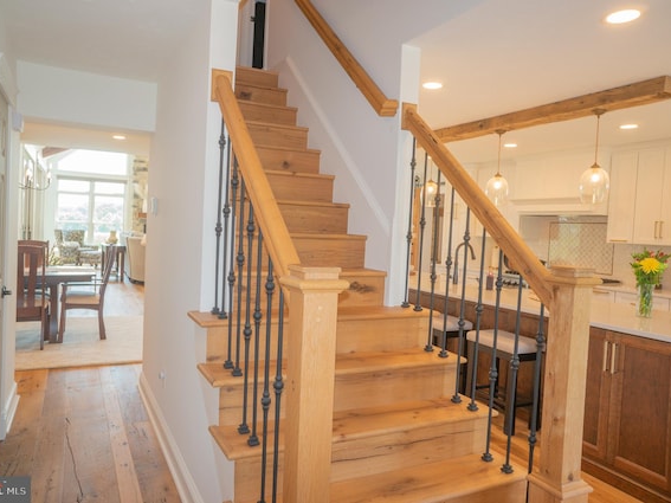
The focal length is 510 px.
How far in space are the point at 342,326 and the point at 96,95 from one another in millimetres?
2549

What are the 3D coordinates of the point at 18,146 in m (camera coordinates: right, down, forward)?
(-2.09, -0.69, 3.34)

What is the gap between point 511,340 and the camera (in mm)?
3430

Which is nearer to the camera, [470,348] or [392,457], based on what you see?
[392,457]

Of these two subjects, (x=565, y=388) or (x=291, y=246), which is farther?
(x=565, y=388)

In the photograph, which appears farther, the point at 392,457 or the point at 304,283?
the point at 392,457

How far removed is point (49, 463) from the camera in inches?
112

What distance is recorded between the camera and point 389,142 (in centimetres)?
285

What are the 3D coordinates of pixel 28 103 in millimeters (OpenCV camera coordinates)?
(-2066, -997, 3414)

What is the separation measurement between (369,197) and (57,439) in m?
2.44

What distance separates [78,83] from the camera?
140 inches

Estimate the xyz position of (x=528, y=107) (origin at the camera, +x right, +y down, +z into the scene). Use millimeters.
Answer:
(1544, -1156, 4118)

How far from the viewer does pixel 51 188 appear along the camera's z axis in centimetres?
1357

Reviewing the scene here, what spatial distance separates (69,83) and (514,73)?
9.89 ft

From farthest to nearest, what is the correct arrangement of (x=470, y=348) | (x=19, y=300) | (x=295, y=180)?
(x=19, y=300) → (x=470, y=348) → (x=295, y=180)

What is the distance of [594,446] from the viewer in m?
3.07

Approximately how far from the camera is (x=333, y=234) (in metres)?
3.06

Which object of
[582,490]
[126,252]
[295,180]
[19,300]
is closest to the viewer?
[582,490]

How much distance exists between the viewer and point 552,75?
10.9 feet

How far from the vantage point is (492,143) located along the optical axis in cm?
599

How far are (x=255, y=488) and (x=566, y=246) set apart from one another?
19.5 ft

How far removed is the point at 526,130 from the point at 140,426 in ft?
14.3

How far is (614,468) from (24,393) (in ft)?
13.6
